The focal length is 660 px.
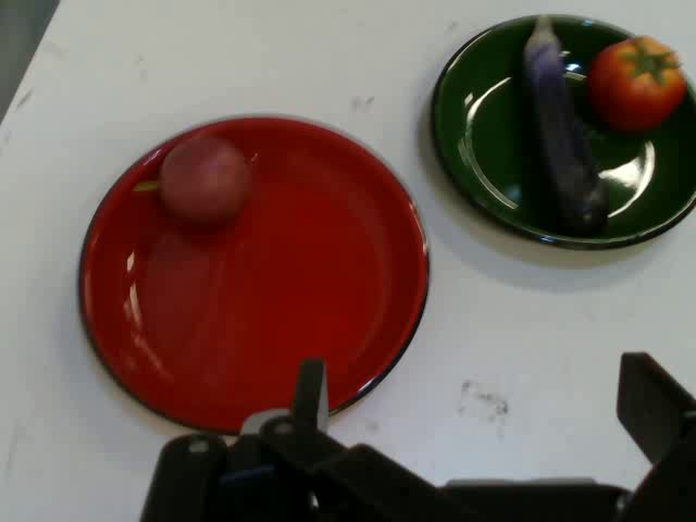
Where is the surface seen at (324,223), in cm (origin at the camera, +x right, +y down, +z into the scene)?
(-1.9, -2.9, 51.5)

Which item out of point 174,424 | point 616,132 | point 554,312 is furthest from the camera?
point 616,132

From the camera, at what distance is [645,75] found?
1.687ft

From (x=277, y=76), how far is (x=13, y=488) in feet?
1.240

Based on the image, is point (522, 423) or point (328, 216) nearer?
point (522, 423)

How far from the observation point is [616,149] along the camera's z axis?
55.4 cm

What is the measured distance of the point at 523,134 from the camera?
21.88 inches

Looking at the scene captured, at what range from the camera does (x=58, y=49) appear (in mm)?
587

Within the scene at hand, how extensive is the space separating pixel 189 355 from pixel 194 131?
17.2 centimetres

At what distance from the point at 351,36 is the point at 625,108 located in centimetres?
24.5

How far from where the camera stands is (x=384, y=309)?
47.9 centimetres

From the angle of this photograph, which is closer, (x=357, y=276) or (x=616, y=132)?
(x=357, y=276)

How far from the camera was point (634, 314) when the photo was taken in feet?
1.613

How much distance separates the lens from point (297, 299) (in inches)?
19.13

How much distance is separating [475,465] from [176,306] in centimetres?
23.8

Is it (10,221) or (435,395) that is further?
(10,221)

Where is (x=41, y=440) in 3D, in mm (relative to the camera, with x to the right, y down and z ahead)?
(-204, 120, 441)

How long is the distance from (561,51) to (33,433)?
1.697 ft

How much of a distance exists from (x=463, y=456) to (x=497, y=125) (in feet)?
0.905

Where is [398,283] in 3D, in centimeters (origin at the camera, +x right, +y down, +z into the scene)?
(3.7, 1.7, 48.4)

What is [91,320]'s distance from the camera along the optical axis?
450mm

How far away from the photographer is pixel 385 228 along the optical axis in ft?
1.657

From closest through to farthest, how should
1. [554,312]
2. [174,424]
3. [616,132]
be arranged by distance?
[174,424]
[554,312]
[616,132]
